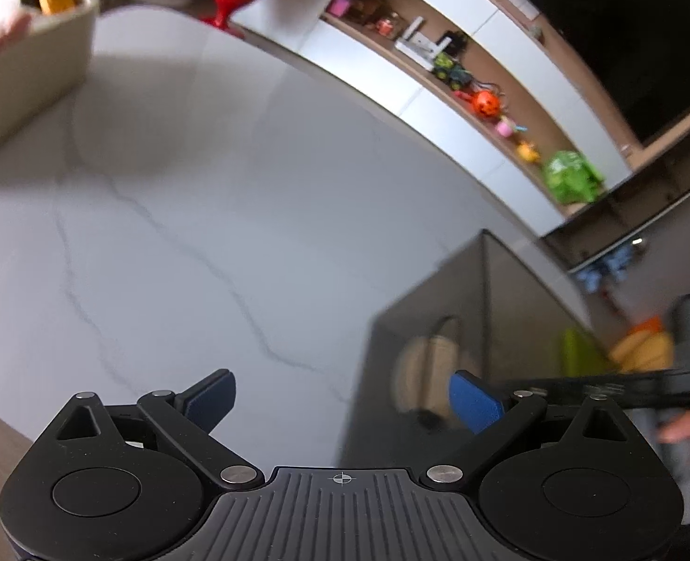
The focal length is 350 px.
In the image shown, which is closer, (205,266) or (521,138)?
(205,266)

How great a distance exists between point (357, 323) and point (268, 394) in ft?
0.379

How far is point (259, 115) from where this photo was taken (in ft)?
1.280

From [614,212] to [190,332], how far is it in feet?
9.234

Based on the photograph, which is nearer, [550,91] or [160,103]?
[160,103]

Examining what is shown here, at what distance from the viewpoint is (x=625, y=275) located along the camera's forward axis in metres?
2.262

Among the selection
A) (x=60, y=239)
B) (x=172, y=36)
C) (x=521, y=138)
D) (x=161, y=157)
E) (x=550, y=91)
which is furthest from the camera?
(x=521, y=138)

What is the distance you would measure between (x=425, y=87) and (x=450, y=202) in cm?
140.7

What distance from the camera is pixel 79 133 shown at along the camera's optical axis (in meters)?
0.238

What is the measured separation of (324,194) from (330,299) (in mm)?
135

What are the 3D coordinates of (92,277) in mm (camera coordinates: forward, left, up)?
(204, 183, 5)

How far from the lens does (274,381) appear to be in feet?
0.836

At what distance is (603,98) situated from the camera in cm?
145.4

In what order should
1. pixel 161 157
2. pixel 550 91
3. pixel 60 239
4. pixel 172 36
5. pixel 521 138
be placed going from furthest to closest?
pixel 521 138 → pixel 550 91 → pixel 172 36 → pixel 161 157 → pixel 60 239

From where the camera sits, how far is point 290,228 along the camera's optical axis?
13.14 inches

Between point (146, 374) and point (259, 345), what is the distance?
9.2cm

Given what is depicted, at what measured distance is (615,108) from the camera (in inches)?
57.14

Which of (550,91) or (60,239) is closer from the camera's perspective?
(60,239)

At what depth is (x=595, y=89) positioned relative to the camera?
1437 millimetres

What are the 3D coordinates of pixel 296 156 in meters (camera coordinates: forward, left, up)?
(0.392, 0.057, 0.148)

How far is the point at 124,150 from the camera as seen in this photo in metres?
0.261

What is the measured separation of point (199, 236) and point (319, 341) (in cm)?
13.6

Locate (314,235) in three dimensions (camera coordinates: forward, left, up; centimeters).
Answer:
(34.9, 3.1, 4.5)
